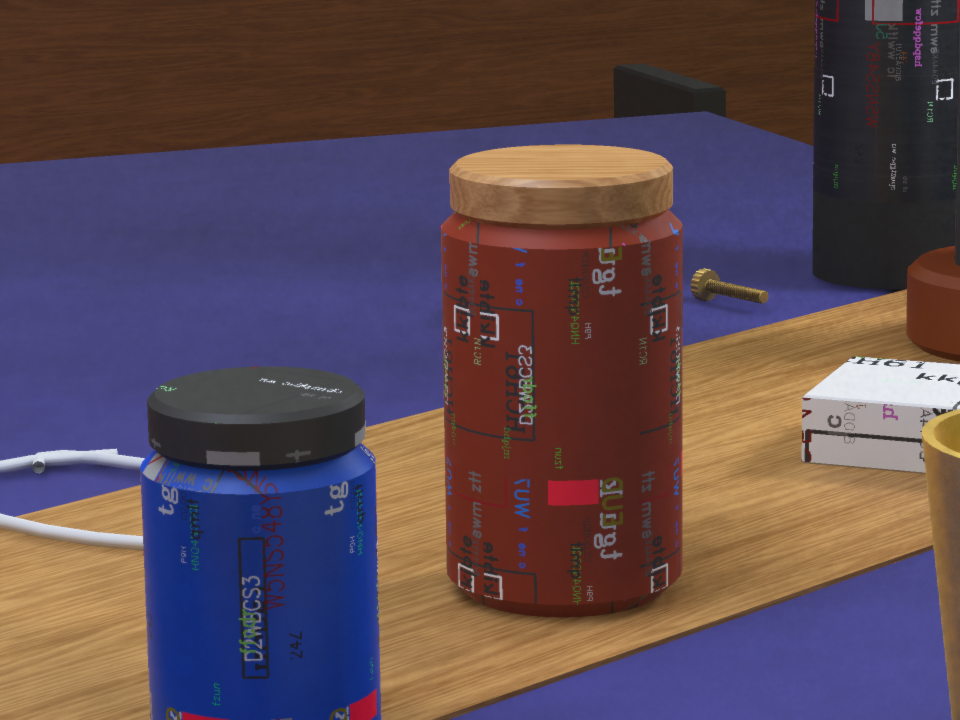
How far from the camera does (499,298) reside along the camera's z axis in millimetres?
941

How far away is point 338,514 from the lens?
2.682 ft

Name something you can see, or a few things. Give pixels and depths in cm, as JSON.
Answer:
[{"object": "bolt", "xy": [712, 286], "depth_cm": 140.8}]

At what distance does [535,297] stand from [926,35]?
0.514 metres

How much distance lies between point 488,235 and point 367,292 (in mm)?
506

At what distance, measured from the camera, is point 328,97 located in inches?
194.67

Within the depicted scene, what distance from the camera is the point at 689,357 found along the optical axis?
1301mm

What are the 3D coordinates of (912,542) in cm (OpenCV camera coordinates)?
(14.3, 6.0, 103.7)

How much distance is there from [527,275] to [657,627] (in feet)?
0.378

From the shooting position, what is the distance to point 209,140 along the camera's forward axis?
4.867m

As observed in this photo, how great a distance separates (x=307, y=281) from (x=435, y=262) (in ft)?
0.236

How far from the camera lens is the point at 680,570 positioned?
984mm

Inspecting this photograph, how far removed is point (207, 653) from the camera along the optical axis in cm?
81.9

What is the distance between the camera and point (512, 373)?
944mm

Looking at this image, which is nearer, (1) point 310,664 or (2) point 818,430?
(1) point 310,664

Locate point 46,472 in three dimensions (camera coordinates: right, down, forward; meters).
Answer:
(-0.158, 0.041, 1.145)

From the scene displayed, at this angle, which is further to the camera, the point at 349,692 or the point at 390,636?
the point at 390,636

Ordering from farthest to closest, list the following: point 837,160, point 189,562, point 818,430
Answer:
point 837,160
point 818,430
point 189,562
